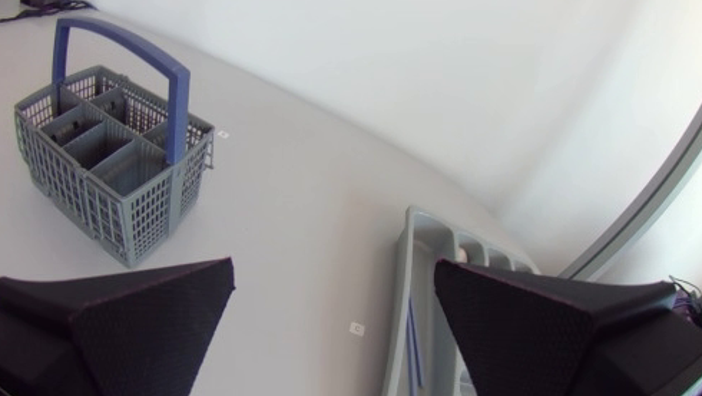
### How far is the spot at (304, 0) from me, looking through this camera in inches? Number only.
24.3

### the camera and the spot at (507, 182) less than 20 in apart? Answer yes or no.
no

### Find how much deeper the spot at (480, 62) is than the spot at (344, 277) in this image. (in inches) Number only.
7.8

